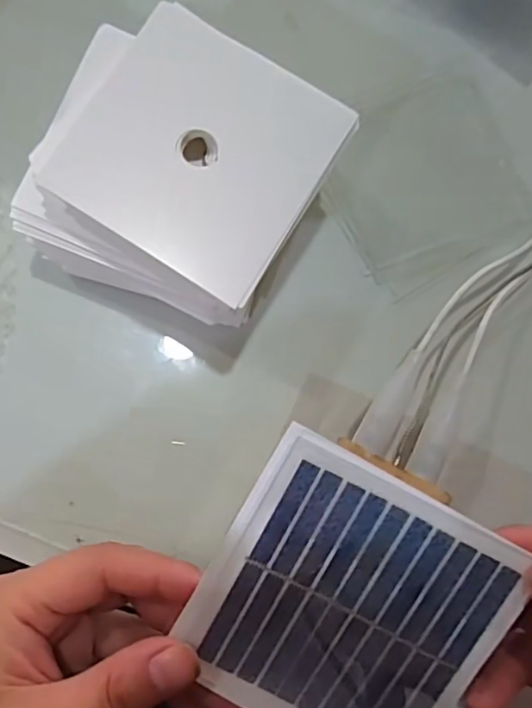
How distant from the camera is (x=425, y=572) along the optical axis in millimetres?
195

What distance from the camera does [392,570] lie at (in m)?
0.195

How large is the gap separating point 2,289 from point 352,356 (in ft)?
0.596

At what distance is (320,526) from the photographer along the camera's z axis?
19.2 centimetres

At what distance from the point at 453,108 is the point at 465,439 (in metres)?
0.179

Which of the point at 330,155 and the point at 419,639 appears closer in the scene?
the point at 419,639

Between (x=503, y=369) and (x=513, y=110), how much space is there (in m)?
0.141

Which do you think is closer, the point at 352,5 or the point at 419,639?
the point at 419,639

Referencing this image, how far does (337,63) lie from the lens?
1.115 ft

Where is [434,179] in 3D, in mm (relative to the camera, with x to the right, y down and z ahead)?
(85, -89, 330)

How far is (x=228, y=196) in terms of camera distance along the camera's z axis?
0.806 feet

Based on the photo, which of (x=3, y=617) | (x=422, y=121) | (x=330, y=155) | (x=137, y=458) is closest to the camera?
(x=3, y=617)

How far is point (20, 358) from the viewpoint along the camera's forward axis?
0.930 feet

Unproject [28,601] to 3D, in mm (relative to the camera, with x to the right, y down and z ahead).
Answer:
(-81, 86, 186)

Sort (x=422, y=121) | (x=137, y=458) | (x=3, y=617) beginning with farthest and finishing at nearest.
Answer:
1. (x=422, y=121)
2. (x=137, y=458)
3. (x=3, y=617)

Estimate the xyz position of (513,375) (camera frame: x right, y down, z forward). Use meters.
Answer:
(0.124, 0.014, 0.322)

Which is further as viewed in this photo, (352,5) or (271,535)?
(352,5)

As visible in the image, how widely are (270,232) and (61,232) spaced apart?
0.093 m

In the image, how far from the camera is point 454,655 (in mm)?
198

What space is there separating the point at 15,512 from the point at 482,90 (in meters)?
0.333

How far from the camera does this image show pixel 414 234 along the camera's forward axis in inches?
12.72

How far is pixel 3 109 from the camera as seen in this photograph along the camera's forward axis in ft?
1.016

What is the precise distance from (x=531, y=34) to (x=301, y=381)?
236 mm
